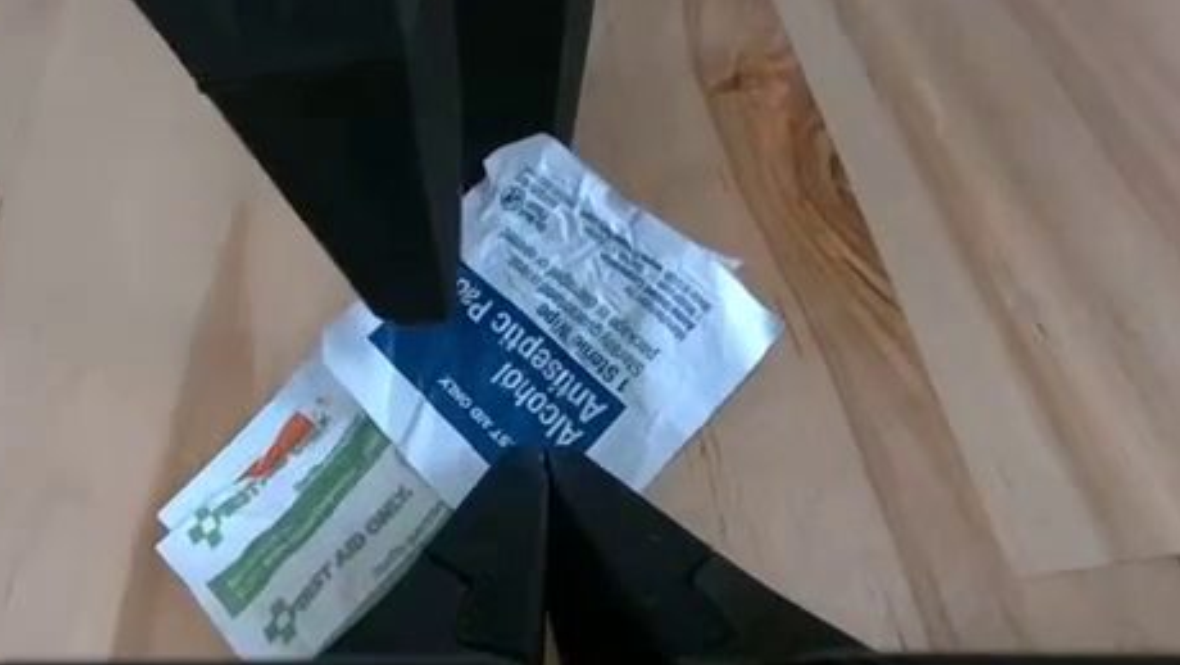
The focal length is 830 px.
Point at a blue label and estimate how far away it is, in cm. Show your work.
Location: (504, 383)
Edges: (449, 421), (542, 329)
Apparent span = √((542 − 449)² + (421 − 329)²) = 131 px
Physical span ≈ 1.7 cm
Distance from the camera = focal length × physical span / apparent span = 830 × 1.7 / 131 = 10.8 cm
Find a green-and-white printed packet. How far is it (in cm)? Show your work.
Location: (306, 517)
Edges: (208, 614), (385, 436)
Apparent span = √((385 − 208)² + (614 − 436)²) = 251 px
Physical span ≈ 3.4 cm
Distance from the camera = focal length × physical span / apparent span = 830 × 3.4 / 251 = 11.2 cm
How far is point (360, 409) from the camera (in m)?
0.114
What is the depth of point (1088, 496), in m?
0.082
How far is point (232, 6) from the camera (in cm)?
7.5
